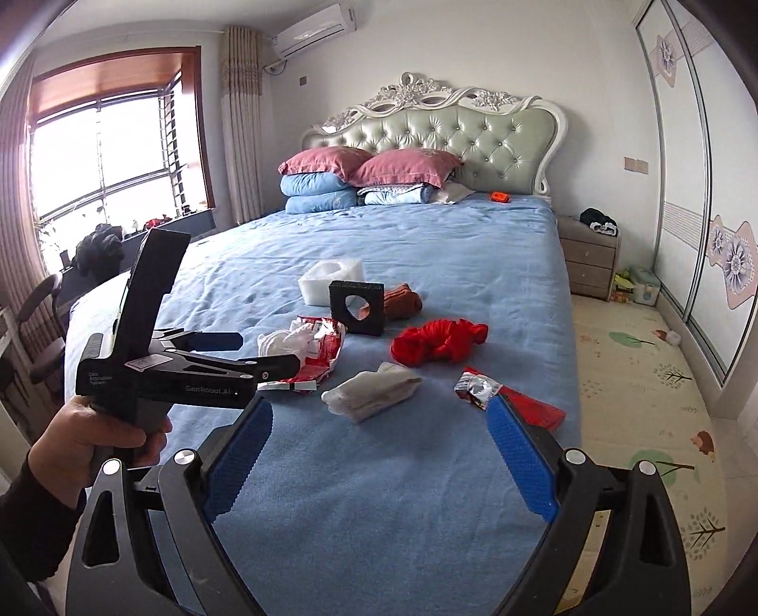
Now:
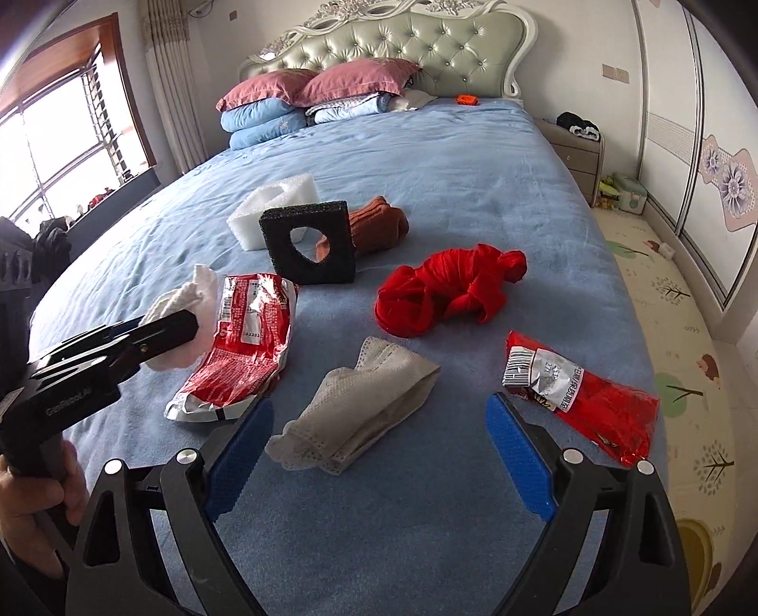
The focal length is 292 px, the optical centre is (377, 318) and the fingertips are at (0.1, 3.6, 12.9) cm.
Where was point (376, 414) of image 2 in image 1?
[382, 394]
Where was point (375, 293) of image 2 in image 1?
[392, 340]
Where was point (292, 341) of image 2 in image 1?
[339, 359]
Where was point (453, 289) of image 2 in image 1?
[437, 342]
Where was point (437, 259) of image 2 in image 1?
[430, 324]
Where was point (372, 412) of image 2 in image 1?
[380, 390]
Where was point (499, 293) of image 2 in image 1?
[465, 346]
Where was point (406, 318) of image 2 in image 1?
[408, 354]
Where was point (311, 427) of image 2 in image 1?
[348, 388]
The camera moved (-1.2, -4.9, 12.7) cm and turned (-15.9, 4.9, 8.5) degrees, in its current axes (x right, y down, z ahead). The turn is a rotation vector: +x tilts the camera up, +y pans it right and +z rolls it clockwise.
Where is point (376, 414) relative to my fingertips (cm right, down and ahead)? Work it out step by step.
Same point in image 1: (382, 394)
Lens distortion: small
With the camera's turn undone = (382, 394) rotated by (15.9, -4.9, -8.5) degrees = (362, 312)
Disparity in y = 312 - 414 = -102 px
Pixels from centre = 312 - 318 = -6 px
Depth = (focal length * move down - pixels from centre * move ahead) / disparity = (292 * (-4.9) - (-6) * 12.7) / (-102) = (-1430.8 - (-76.2)) / (-102) = -1354.6 / (-102) = 13.3 cm
Right of the camera ≈ 0.0 cm
Down from the camera ≈ 4.5 cm
Offset = (right, down, depth) - fingertips = (0.0, 4.5, 13.3) - (0.1, 3.6, 12.9) = (-0.1, 0.9, 0.4) cm
Between the fingers? yes
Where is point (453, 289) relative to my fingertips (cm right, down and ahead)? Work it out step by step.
Same point in image 1: (437, 342)
Lens distortion: small
With the camera's turn undone = (437, 342) rotated by (15.9, -4.9, -8.5) degrees = (409, 253)
Disparity in x = 409 - 453 = -44 px
Pixels from centre = 409 - 377 = 32 px
Depth = (focal length * move right - pixels from centre * move ahead) / disparity = (292 * (-1.2) - 32 * 12.7) / (-44) = (-350.4 - 406.4) / (-44) = -756.8 / (-44) = 17.2 cm
Right of the camera ≈ 4.6 cm
Down from the camera ≈ -1.8 cm
Offset = (right, down, depth) - fingertips = (4.6, -1.8, 17.2) - (0.1, 3.6, 12.9) = (4.5, -5.4, 4.3) cm
Between the fingers? no
